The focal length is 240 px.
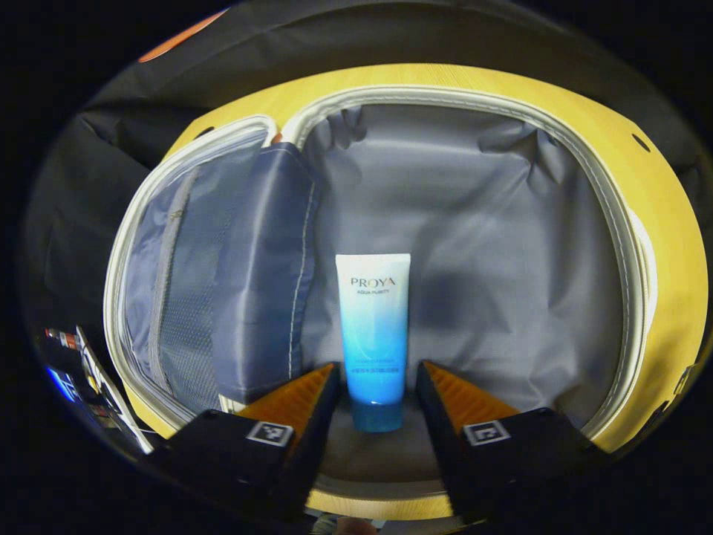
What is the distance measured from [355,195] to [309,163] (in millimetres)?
43

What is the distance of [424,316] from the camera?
13.3 centimetres

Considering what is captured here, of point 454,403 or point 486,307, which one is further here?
point 486,307

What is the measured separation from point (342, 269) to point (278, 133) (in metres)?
0.11

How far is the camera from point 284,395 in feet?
0.31

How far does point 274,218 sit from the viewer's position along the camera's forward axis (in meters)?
0.11

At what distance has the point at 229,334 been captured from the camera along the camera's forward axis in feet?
0.30

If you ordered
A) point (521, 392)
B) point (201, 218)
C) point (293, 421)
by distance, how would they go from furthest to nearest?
point (201, 218) → point (521, 392) → point (293, 421)

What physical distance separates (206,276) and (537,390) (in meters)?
0.23

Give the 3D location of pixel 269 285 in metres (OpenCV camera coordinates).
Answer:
(-0.041, 0.010, 0.106)

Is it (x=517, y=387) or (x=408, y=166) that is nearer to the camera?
(x=517, y=387)

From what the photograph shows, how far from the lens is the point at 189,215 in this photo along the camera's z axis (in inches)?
5.75

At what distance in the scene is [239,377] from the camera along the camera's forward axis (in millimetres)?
85

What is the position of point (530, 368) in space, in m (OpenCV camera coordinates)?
(0.109, 0.074, 0.107)

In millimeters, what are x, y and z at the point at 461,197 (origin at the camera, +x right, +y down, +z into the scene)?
(73, -57, 147)

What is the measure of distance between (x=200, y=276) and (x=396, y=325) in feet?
0.41

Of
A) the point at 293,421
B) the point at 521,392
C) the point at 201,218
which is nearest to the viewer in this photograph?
the point at 293,421

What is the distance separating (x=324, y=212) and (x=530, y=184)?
158 millimetres

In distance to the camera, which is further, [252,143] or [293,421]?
[252,143]

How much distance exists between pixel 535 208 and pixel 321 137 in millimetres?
167

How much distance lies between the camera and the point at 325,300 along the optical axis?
0.14 m

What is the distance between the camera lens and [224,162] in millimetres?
150

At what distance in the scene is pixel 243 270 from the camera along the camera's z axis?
0.323ft
